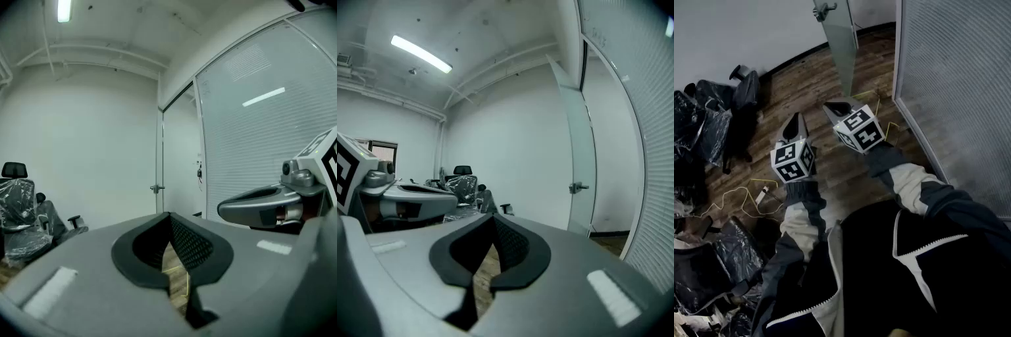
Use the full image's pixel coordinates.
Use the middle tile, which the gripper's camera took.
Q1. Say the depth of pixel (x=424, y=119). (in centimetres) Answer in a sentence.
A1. The z-distance from the camera to pixel (x=424, y=119) is 202.9 cm.

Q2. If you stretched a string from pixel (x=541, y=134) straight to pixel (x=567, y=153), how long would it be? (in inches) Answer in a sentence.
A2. The vector from pixel (x=541, y=134) to pixel (x=567, y=153) has a length of 18.8 in.

